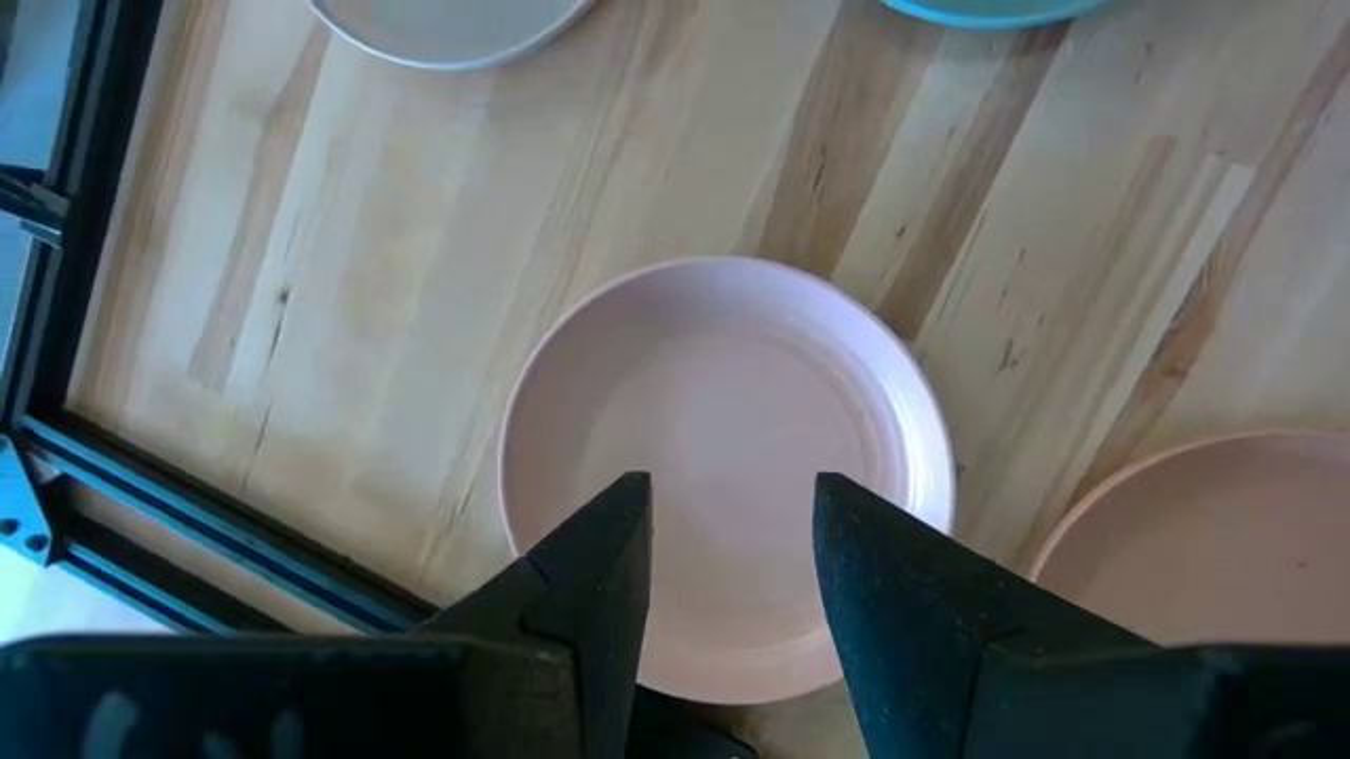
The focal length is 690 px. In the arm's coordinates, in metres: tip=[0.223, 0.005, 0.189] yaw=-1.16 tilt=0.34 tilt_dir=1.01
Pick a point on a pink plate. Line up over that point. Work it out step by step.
Pink plate: pixel (718, 441)
Going straight down, the gripper lands at: (792, 395)
Gap right in the image ≈ -0.034 m
Gap up in the image ≈ -0.022 m
Image right, in the arm's axes = (cos(yaw), sin(yaw)) = (cos(-1.16), sin(-1.16)) = (0.399, -0.917)
Image up, in the arm's axes = (-sin(yaw), cos(yaw)) = (0.917, 0.399)
Move = gap right · image right + gap up · image up = -0.034 · (0.399, -0.917) + (-0.022) · (0.917, 0.399) = (-0.034, 0.022) m
Goal = tip + move = (0.223, 0.005) + (-0.034, 0.022) = (0.189, 0.027) m
Distance to move = √((-0.034)² + 0.022²) = 0.040 m
Lined up before moving (within 0.02 m)? 0.040 ≥ 0.02, so no
